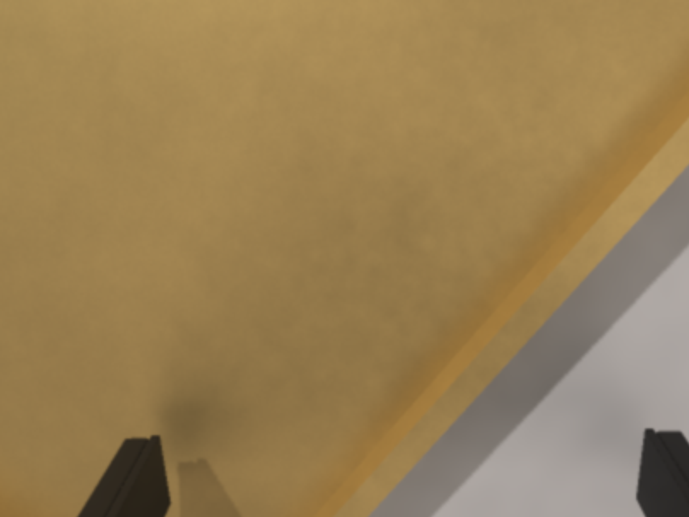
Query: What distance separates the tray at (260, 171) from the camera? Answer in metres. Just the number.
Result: 0.140
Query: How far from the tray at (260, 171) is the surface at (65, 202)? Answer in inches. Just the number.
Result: 1.6
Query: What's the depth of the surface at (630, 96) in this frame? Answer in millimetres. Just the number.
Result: 129
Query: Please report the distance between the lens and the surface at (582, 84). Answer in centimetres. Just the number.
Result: 12.9
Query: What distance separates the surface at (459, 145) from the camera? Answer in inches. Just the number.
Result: 5.3
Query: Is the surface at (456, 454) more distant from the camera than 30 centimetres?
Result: no
